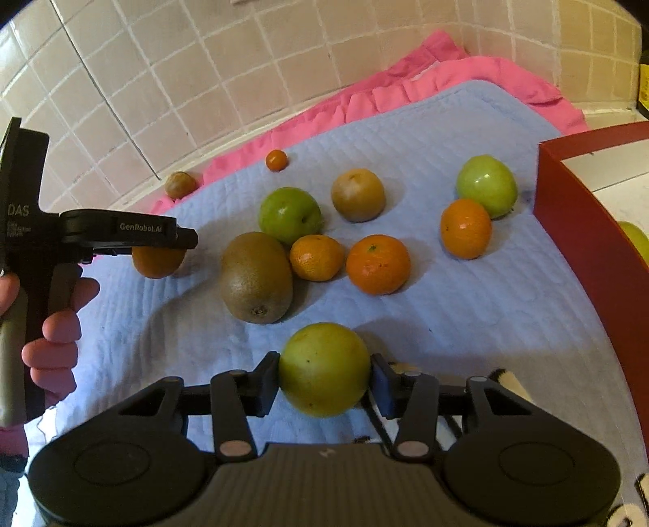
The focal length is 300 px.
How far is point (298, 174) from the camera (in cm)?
30.0
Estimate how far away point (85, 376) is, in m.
0.226
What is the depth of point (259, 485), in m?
0.045
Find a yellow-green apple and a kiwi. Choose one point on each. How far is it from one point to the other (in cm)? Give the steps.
Yellow-green apple: pixel (324, 370), depth: about 11.6 cm
Kiwi: pixel (256, 278), depth: about 18.3 cm
Offset in the image plane: about 5.6 cm
Depth offset = 18.3 - 11.6 = 6.7 cm
Straight-line distance = sqrt(offset in the image plane^2 + depth offset^2) = sqrt(5.6^2 + 6.7^2) = 8.7 cm
